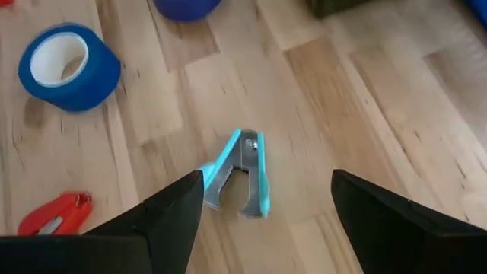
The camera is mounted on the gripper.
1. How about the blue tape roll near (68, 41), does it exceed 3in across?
no
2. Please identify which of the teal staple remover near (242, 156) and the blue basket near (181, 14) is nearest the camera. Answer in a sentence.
In the comparison between the teal staple remover near (242, 156) and the blue basket near (181, 14), the closer to the camera is the teal staple remover.
